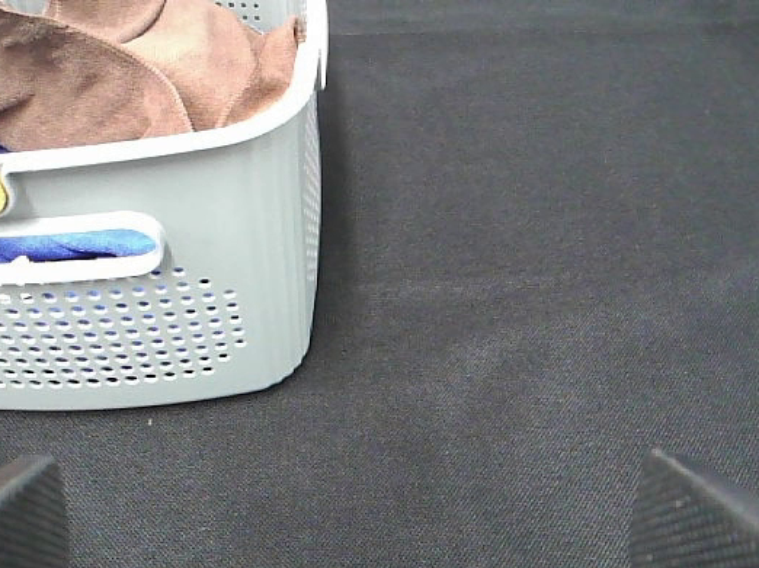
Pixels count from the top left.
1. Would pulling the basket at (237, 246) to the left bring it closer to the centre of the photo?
no
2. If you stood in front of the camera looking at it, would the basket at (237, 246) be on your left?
no
